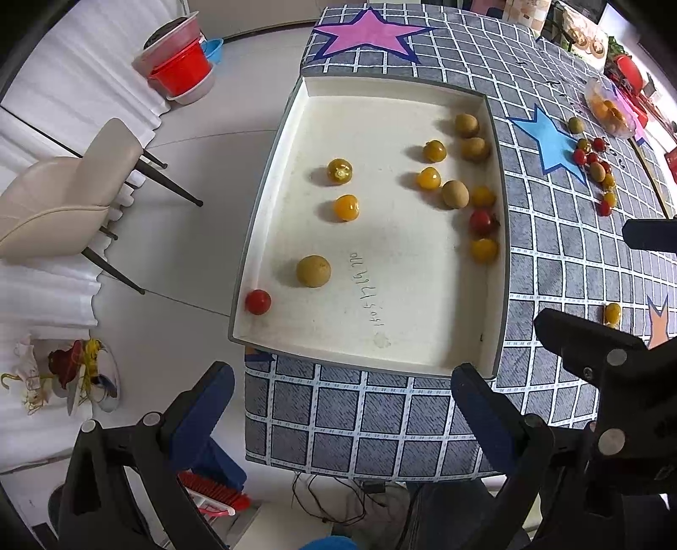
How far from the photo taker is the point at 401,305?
0.208m

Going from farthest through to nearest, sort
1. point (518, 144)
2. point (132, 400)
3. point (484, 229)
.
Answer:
point (132, 400)
point (518, 144)
point (484, 229)

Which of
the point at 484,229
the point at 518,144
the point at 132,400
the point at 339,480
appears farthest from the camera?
the point at 132,400

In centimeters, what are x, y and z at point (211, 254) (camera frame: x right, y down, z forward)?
(-46.6, -12.1, 85.6)

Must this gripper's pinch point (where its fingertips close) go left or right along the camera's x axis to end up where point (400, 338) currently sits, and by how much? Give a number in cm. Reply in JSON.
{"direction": "right", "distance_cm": 4.9}

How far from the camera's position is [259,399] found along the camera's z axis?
0.212m

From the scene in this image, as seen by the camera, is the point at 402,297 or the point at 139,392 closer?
the point at 402,297

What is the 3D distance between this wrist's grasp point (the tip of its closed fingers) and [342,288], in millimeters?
91

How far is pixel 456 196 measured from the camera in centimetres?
19.7

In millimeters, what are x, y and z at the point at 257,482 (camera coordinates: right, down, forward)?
(-300, 701, 714)

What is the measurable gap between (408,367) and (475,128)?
0.240 meters

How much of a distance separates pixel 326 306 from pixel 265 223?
0.302 ft

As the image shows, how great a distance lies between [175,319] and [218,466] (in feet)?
1.831

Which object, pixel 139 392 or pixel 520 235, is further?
pixel 139 392

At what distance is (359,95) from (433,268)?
0.717 feet

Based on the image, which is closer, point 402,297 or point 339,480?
point 402,297

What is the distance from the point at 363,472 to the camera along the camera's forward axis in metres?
0.191

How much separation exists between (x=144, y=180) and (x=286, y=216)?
4.274 feet

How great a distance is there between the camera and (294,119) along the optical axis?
23.4cm

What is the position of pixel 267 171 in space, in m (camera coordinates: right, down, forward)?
(-0.065, -0.104, 0.208)

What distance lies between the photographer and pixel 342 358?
19.4 centimetres

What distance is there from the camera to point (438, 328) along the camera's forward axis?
0.203 metres

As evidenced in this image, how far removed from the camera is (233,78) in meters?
1.007

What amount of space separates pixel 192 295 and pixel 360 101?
0.862 metres

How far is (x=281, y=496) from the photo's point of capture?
0.698 meters

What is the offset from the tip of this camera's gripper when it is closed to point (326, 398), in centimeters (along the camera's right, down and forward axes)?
(-1.3, 5.8, 7.7)

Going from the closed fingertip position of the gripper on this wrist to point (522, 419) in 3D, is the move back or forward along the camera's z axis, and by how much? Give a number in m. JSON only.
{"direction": "back", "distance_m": 0.071}
